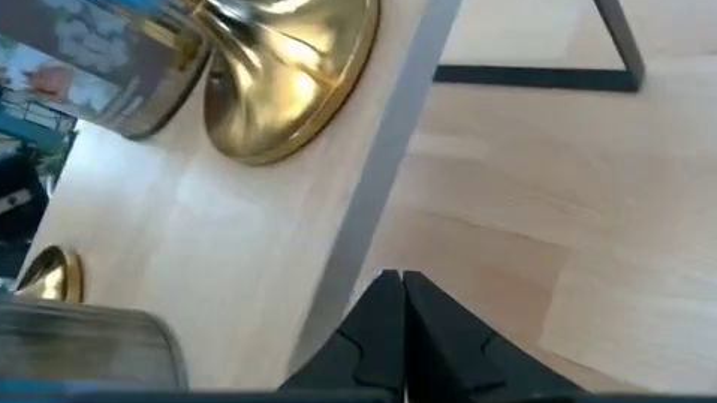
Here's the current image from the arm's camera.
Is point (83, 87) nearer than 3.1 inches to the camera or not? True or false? false
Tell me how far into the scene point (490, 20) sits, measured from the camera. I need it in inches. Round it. Around 11 inches.
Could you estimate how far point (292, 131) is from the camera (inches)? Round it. The camera is 5 inches from point (292, 131).
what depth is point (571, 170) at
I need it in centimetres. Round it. I'd estimate 23 centimetres.
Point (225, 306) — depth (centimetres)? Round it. Estimated at 12 centimetres.
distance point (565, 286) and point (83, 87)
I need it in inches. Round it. Estimated: 8 inches.
